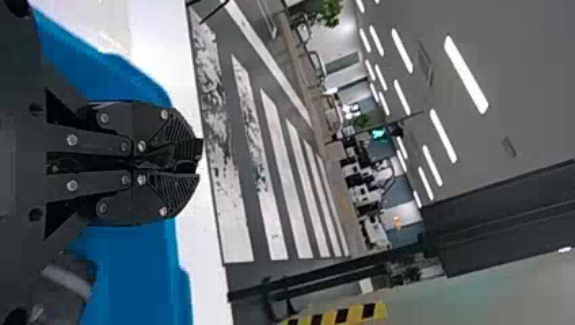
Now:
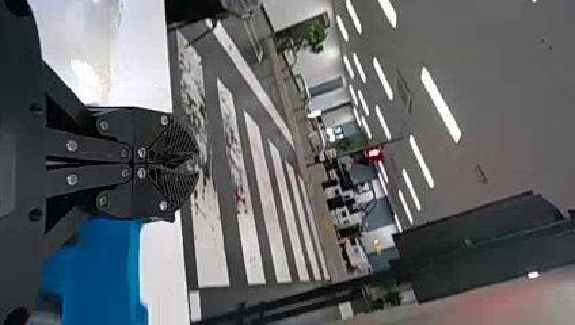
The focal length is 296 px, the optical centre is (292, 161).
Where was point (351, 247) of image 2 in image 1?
[371, 224]
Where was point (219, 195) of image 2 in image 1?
[239, 174]
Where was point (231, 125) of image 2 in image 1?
[248, 104]
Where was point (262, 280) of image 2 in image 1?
[284, 257]
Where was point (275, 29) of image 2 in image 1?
[288, 3]
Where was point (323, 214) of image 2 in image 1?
[342, 192]
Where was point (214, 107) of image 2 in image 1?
[231, 86]
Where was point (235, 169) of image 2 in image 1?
[254, 148]
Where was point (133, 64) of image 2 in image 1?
[153, 27]
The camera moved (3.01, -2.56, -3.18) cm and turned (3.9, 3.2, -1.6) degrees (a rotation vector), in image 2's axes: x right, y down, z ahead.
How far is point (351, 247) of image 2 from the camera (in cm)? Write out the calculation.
Match in image 1: (371, 224)
Lens distortion: small
Corrected for the turn = (371, 224) rotated by (-3.9, -3.2, 1.6) degrees = (353, 246)
Parallax in x = 353 - 351 = 2 px, too small to triangulate
Estimated depth ≈ 889.8 cm
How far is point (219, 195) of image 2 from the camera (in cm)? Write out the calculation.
Match in image 1: (239, 174)
Lens distortion: small
Corrected for the turn = (239, 174) rotated by (-3.9, -3.2, 1.6) degrees = (221, 193)
Parallax in x = 221 - 219 = 2 px, too small to triangulate
Estimated depth ≈ 244.9 cm
